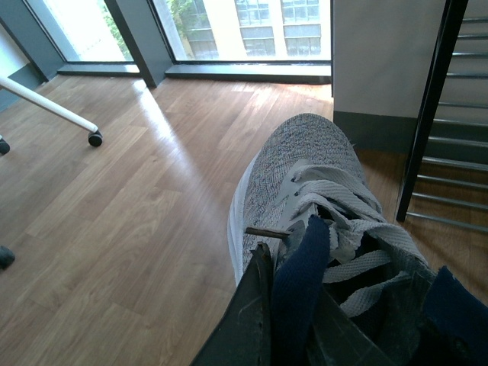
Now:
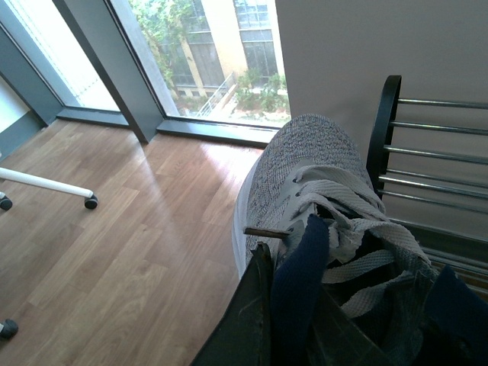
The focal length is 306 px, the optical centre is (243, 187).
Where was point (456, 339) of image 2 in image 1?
on the gripper
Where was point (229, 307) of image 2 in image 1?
on the gripper
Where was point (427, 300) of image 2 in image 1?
on the gripper
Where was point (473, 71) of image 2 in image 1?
out of view
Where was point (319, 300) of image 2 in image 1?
on the gripper
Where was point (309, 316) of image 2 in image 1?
on the gripper
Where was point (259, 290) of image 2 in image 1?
on the gripper
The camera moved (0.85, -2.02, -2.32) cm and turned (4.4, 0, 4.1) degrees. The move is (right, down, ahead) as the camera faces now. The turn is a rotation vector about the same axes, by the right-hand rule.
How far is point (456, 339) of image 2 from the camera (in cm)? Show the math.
Match in image 1: it moves with the camera, so can't triangulate
Depth ~ 9.2 cm
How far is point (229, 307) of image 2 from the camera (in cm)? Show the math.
Match in image 1: it moves with the camera, so can't triangulate
Depth ~ 6.8 cm
